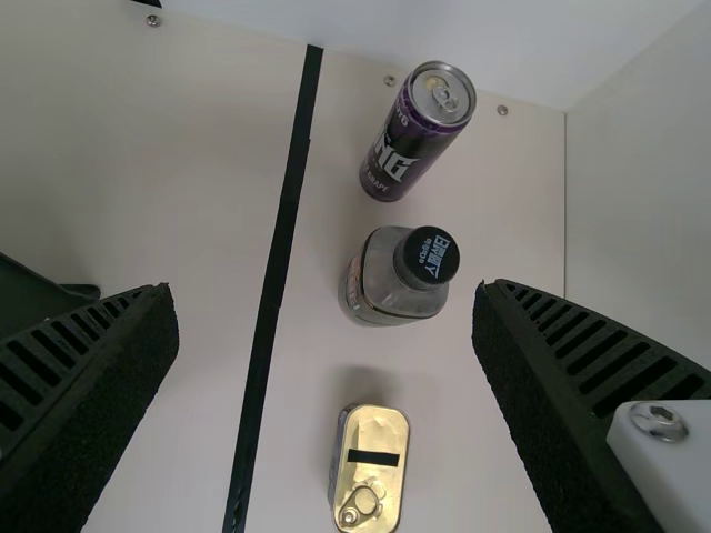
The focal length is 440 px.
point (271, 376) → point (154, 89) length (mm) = 305
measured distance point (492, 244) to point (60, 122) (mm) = 445
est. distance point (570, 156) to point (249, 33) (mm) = 392
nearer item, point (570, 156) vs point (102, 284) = point (102, 284)
